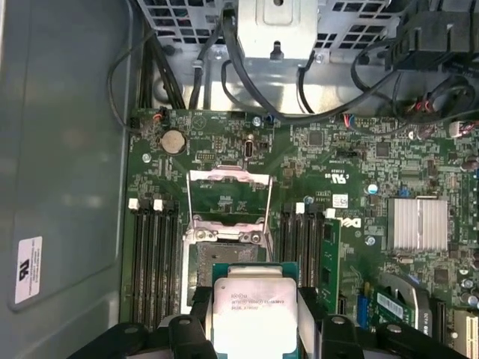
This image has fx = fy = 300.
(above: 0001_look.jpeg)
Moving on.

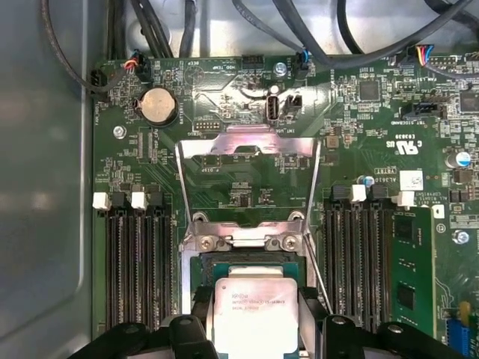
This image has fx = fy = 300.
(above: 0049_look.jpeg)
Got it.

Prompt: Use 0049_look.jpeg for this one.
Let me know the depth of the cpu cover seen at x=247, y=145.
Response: 174 mm

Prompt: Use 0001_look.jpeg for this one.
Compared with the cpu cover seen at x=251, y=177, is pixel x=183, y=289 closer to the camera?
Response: no

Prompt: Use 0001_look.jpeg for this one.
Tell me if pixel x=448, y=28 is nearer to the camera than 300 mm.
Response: yes

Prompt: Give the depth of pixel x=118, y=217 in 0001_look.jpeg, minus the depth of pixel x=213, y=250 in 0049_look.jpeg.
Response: 86 mm

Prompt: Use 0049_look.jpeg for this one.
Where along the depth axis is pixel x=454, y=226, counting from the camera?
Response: 167 mm

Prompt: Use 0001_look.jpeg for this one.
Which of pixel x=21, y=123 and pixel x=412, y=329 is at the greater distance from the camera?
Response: pixel x=21, y=123

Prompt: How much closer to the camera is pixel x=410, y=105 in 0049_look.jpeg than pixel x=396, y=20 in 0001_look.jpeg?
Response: 58 mm

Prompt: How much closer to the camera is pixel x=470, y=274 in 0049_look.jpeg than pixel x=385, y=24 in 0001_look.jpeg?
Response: 61 mm

